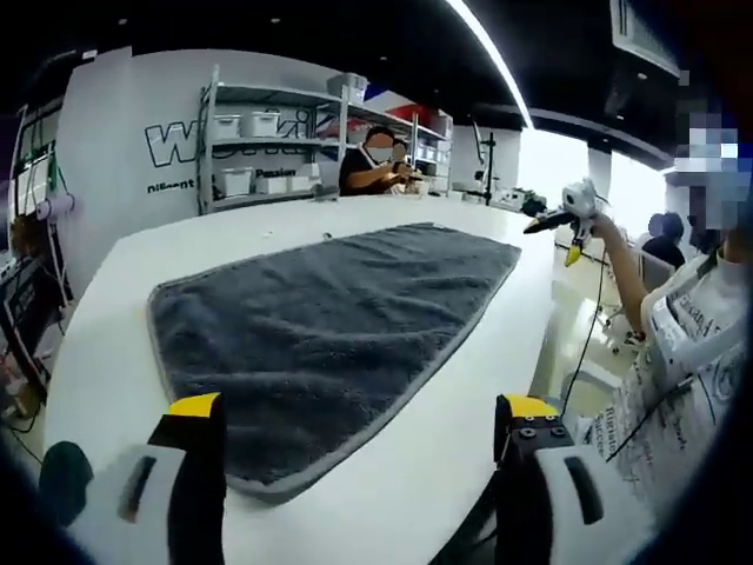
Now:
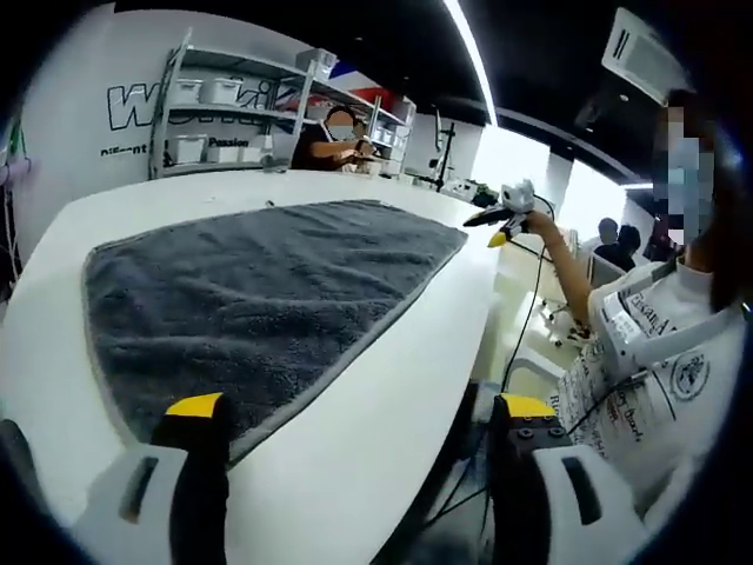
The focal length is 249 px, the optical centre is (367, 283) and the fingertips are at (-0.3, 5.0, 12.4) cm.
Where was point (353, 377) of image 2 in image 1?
[420, 404]
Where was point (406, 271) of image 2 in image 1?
[466, 296]
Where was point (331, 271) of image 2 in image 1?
[395, 302]
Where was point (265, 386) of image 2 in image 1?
[342, 416]
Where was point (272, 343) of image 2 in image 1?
[346, 376]
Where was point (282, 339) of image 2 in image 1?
[356, 372]
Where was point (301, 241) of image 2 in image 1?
[364, 274]
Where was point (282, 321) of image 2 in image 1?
[355, 356]
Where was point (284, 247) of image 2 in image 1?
[347, 281]
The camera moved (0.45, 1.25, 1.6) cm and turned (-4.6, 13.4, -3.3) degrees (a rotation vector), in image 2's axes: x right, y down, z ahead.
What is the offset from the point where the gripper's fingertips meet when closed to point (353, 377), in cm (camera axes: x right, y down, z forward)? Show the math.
In image 1: (420, 404)
Lens distortion: small
Corrected for the turn = (420, 404) rotated by (4.6, -13.4, 3.3) degrees = (354, 379)
Parallax in y = 379 − 377 = 2 px, too small to triangulate
Depth ≈ 15.8 cm
Right of the camera ≈ -1.0 cm
Down from the camera ≈ 6.2 cm
Offset = (right, down, depth) − fingertips = (-1.0, 6.2, 15.8) − (-0.3, 5.0, 12.4) = (-0.7, 1.2, 3.4) cm
Between the fingers? no
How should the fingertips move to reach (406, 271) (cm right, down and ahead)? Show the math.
In image 1: (466, 296)
Lens distortion: small
Corrected for the turn = (466, 296) rotated by (4.6, -13.4, 3.3) degrees = (403, 279)
Parallax in y = 279 − 271 = 8 px, too small to triangulate
Depth ≈ 31.4 cm
Right of the camera = (x − centre x) × depth / focal length = (406 − 367) × 31.4 / 249 = 4.9 cm
Down from the camera = (y − centre y) × depth / focal length = (271 − 283) × 31.4 / 249 = -1.5 cm
Offset = (right, down, depth) − fingertips = (4.9, -1.5, 31.4) − (-0.3, 5.0, 12.4) = (5.2, -6.5, 19.0) cm
Between the fingers? no
